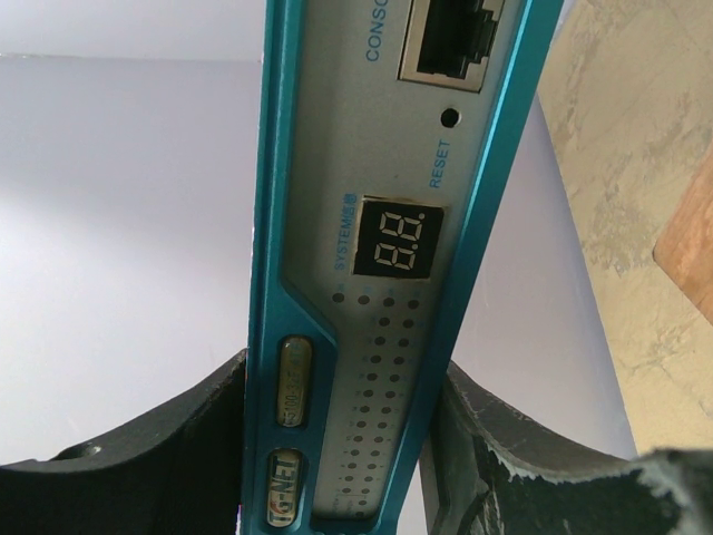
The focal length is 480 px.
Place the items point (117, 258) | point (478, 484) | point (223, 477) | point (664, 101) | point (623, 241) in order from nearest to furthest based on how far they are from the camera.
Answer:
point (478, 484)
point (223, 477)
point (664, 101)
point (623, 241)
point (117, 258)

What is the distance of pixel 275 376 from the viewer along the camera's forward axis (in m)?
0.098

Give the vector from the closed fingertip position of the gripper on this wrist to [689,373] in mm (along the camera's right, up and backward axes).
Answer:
(289, -66, -249)

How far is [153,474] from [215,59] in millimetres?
694

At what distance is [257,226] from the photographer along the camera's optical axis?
0.082 meters

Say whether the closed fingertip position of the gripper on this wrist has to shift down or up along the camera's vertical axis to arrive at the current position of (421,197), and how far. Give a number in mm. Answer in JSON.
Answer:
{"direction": "up", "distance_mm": 38}

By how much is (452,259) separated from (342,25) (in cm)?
4.3

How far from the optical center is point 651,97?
0.434 meters

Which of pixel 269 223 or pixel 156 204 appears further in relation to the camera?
pixel 156 204

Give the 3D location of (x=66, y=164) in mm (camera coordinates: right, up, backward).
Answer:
(-350, 124, -584)

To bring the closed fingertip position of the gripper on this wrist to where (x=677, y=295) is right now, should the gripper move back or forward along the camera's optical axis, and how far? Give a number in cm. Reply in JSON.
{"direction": "forward", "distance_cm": 25.8}

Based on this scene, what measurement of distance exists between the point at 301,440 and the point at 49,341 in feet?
1.610

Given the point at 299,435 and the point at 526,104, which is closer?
the point at 526,104

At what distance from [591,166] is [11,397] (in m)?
0.652

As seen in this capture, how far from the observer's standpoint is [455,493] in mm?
86

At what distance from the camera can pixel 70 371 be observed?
1.578 ft

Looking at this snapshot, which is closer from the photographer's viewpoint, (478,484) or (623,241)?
(478,484)

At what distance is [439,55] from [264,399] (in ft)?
0.241

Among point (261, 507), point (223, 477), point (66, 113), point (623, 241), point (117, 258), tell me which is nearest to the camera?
point (223, 477)

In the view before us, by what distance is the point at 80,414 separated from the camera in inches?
18.27

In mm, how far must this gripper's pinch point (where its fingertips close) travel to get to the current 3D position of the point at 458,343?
398

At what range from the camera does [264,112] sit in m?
0.073

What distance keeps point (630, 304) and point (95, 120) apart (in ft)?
2.177

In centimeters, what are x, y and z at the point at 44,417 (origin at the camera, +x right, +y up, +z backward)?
(-30.0, -14.4, -46.2)

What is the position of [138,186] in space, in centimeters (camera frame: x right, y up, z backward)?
(-26.0, 9.6, -57.7)

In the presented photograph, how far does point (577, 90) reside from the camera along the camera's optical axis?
0.556 metres

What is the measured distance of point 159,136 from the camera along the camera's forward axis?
0.609 metres
